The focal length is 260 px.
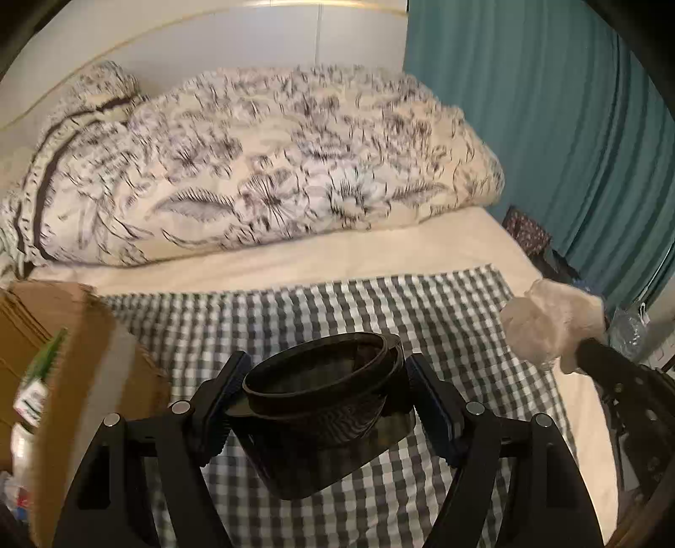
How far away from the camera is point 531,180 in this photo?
1.138 meters

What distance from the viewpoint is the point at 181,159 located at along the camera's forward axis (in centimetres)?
30.2

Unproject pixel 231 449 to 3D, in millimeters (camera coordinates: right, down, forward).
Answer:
(-89, 148, 197)

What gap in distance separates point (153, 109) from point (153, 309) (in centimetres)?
39.5

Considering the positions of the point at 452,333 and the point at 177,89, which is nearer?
the point at 452,333

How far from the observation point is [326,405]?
0.079 meters

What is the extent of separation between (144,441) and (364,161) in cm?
40.8

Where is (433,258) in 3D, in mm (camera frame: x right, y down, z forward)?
(164, -49, 378)

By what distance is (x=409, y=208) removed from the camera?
0.401m

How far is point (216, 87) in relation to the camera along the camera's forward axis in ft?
1.295

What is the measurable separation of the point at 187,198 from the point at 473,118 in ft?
4.125

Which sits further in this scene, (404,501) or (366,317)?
(366,317)

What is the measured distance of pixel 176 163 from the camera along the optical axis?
0.299 m

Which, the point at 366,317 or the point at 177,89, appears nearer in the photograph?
the point at 366,317

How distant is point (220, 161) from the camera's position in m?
0.320

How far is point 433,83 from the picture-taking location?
782 mm

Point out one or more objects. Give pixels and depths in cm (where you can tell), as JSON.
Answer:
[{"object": "cardboard box", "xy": [80, 337]}, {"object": "green-and-white packet", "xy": [40, 371]}, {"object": "coiled black belt", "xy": [325, 380]}, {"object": "grey-and-white checked cloth", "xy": [380, 304], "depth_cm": 30.2}]

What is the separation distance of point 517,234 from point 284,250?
165.2 centimetres
